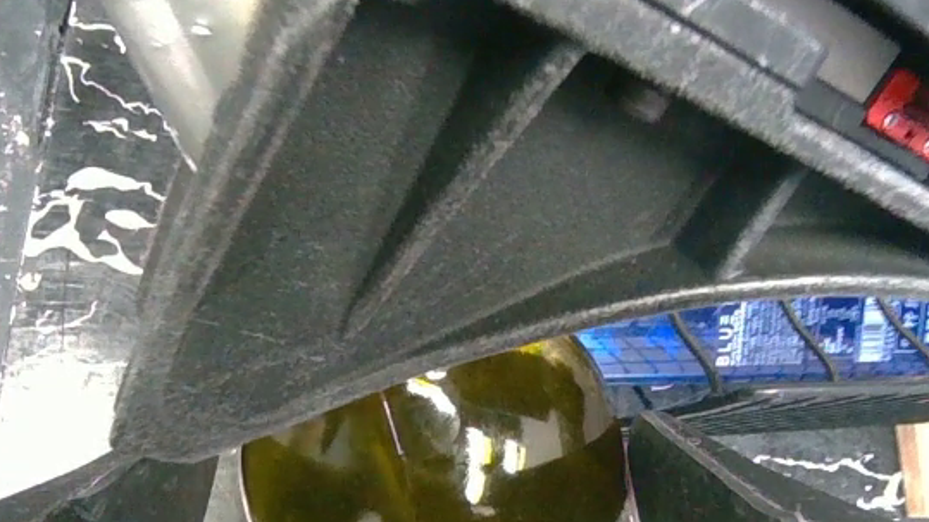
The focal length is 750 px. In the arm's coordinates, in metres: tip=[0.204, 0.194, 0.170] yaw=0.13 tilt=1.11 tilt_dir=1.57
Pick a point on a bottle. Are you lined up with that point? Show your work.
Bottle: pixel (442, 515)
Going straight down, the gripper lands at: (421, 425)
Gap right in the picture ~ -0.003 m
Gap up in the picture ~ -0.017 m
Picture right, in the arm's axes = (cos(yaw), sin(yaw)) = (cos(0.13), sin(0.13)) = (0.992, 0.130)
Picture up, in the arm's axes = (-sin(yaw), cos(yaw)) = (-0.130, 0.992)
Move = gap right * picture right + gap up * picture up = -0.003 * (0.992, 0.130) + (-0.017) * (-0.130, 0.992) = (-0.001, -0.017) m
Goal = tip + move = (0.204, 0.194) + (-0.001, -0.017) = (0.203, 0.177) m
Length of the move = sqrt((-0.001)**2 + (-0.017)**2) = 0.017 m
Lined up (within 0.02 m)? 0.017 < 0.02, so yes
